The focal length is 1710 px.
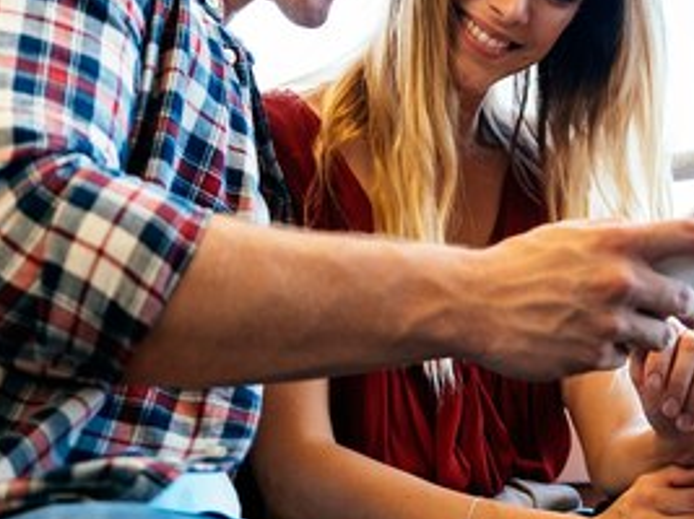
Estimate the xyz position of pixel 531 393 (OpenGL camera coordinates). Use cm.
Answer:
(14, -10, -131)

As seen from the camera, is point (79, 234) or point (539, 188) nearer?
point (79, 234)

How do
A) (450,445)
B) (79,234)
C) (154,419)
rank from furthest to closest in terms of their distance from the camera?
(450,445) → (154,419) → (79,234)

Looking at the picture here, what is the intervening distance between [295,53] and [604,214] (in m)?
0.83

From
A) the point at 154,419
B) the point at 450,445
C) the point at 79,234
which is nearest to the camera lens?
the point at 79,234

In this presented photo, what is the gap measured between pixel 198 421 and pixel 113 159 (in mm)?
136

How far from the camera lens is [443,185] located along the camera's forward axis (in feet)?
4.21

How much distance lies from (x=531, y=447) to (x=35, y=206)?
28.2 inches

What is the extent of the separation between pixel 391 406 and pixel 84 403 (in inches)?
19.8

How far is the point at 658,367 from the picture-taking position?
1.08 metres

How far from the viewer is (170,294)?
0.67 meters

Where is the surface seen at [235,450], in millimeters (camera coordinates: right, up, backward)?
(-52, -89, -809)

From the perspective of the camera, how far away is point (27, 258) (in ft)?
2.18

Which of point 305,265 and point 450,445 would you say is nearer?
point 305,265

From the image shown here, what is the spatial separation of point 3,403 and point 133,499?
0.22ft

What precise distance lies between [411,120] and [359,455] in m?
0.27

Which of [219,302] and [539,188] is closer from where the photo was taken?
[219,302]

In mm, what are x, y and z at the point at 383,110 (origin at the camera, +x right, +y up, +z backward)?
(27, 113, -1286)

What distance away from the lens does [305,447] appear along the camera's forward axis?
1.12 meters

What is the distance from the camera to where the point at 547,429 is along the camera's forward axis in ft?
4.32

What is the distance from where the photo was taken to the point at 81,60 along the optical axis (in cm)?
73

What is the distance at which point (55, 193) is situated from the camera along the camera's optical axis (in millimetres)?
666

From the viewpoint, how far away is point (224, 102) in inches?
34.4
